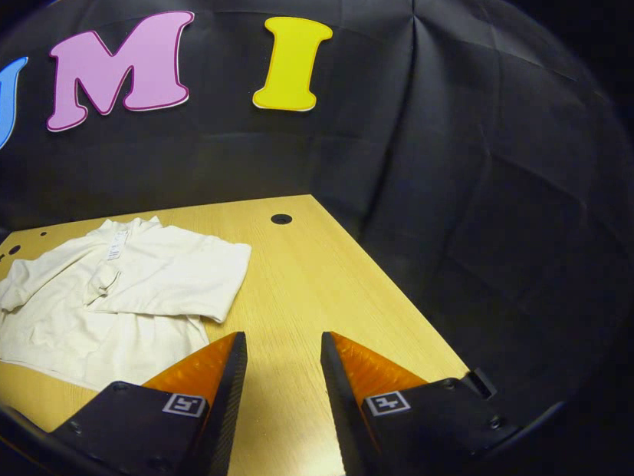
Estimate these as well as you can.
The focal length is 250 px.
From the camera's point of view, which is nearer: the point at (152, 134) or the point at (474, 260)? Answer in a sentence.
The point at (152, 134) sits closer.

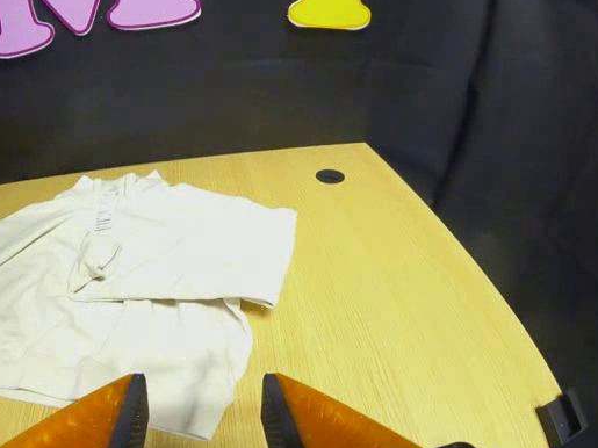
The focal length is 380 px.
From the camera's point of view, which is nearer: the point at (181, 132) or the point at (390, 355)? Answer in a sentence.
The point at (390, 355) sits closer.

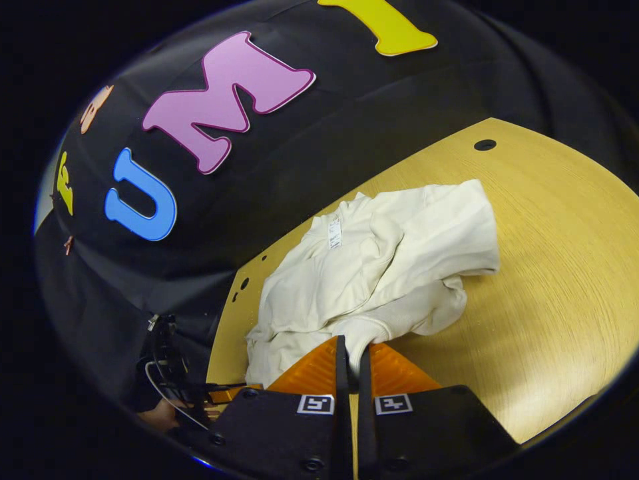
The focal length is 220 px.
From the camera's point of view, which is nearer: the point at (339, 349) or the point at (497, 311)? Answer in a sentence.
The point at (339, 349) sits closer.

